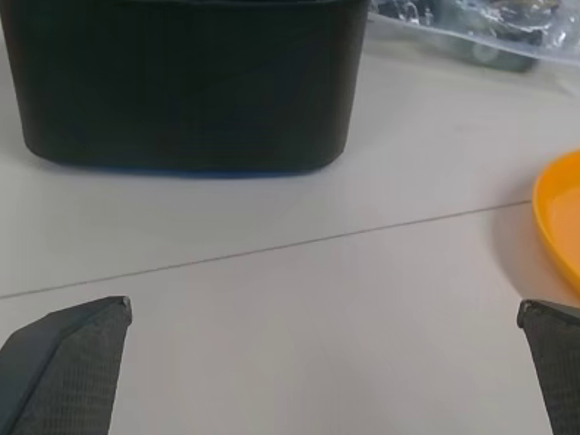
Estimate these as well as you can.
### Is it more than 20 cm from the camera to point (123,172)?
yes

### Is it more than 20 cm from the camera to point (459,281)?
yes

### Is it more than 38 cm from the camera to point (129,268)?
no

